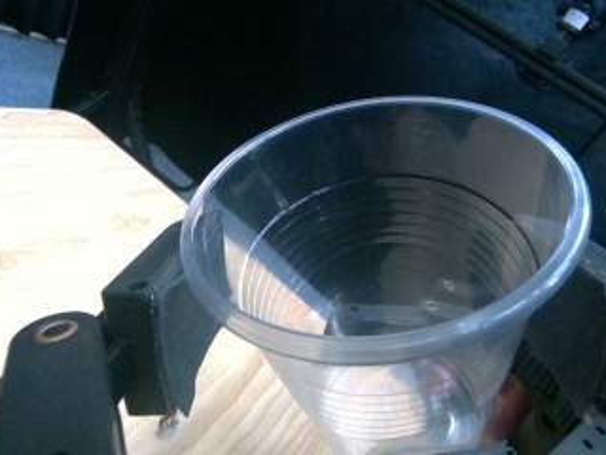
The depth of the spot at 95,376 is 5.9 centimetres.
In camera coordinates, the spot at 199,325 has a depth of 8.4 centimetres.
Looking at the spot at 59,46 and the spot at 572,139, the camera sits closer to the spot at 572,139.
Seen from the camera, the spot at 553,46 lies at a depth of 78.5 centimetres.
The distance from the camera to the spot at 478,69 is 88.4 centimetres.
In camera coordinates, the spot at 250,364 has a depth of 31.0 centimetres.
Measured point to point, the spot at 59,46 and the spot at 478,69 are 203.3 centimetres apart.
